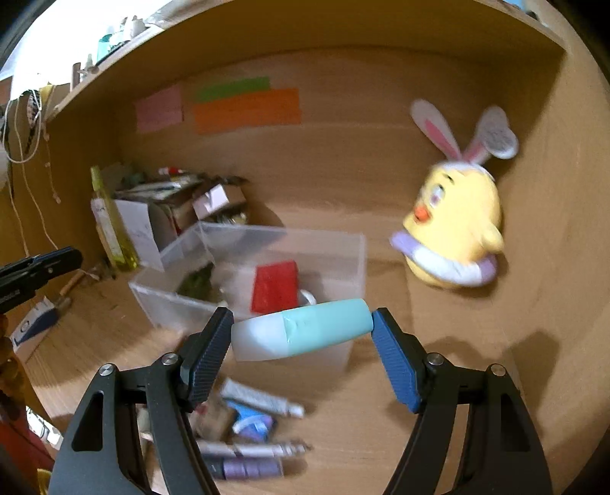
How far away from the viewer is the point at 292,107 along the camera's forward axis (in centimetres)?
33.3

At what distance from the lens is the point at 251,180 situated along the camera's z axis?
418 millimetres

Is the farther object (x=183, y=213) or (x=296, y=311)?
(x=183, y=213)

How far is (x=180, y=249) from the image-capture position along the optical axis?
12.06 inches

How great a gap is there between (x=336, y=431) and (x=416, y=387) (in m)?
0.148

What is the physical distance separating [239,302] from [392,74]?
16.28 inches

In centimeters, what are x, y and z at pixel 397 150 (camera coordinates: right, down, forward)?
(15.6, -16.6, 33.2)

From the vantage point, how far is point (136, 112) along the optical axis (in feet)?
1.211

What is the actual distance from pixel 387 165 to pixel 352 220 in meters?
0.119

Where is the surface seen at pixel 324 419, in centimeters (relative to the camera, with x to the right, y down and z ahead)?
(2.1, 14.8, 17.1)

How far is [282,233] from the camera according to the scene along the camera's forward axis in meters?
0.319

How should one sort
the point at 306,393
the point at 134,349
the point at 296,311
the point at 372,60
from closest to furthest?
the point at 296,311 < the point at 306,393 < the point at 134,349 < the point at 372,60

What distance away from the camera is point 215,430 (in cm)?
14.7

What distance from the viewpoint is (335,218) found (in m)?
0.423

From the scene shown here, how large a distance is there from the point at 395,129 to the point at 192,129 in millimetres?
370

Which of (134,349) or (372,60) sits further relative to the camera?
(372,60)

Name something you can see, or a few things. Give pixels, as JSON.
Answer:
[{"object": "clear bin", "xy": [267, 243]}]

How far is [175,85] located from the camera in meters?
0.330
